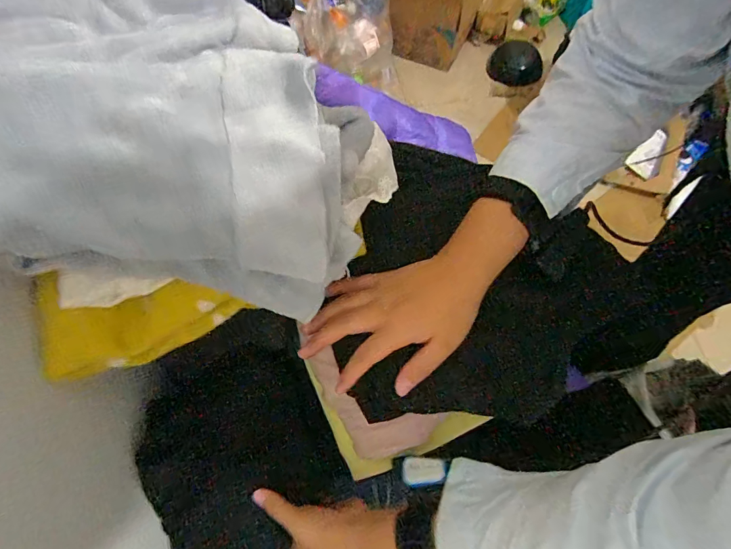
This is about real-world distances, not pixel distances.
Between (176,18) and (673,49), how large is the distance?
375 mm

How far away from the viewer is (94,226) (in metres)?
0.255

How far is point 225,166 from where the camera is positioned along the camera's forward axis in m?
0.260

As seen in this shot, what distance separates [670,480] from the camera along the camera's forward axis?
22.7 cm

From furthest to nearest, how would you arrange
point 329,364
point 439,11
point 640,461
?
point 439,11 → point 329,364 → point 640,461

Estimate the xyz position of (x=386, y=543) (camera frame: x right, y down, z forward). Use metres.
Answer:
(0.018, 0.230, 0.347)

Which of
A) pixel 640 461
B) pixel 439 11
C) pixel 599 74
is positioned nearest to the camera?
pixel 640 461

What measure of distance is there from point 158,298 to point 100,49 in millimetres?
192

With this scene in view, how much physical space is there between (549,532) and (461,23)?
1.526 meters

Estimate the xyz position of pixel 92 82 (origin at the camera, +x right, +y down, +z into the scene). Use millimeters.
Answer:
(-175, -123, 260)

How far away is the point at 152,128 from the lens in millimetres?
257

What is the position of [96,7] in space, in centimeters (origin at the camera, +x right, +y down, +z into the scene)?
(-20.3, -20.1, 30.6)

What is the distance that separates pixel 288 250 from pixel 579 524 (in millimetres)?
255

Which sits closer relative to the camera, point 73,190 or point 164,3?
point 73,190

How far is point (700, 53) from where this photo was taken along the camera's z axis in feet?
0.902

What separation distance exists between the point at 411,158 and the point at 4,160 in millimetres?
322

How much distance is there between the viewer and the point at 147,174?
0.257m

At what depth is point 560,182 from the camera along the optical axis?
0.325 m

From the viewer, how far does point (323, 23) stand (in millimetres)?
1105

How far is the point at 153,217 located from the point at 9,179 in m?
0.087

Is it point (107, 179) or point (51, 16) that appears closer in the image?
point (107, 179)

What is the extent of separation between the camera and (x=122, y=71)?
10.75 inches

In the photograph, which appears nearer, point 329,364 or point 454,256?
point 454,256
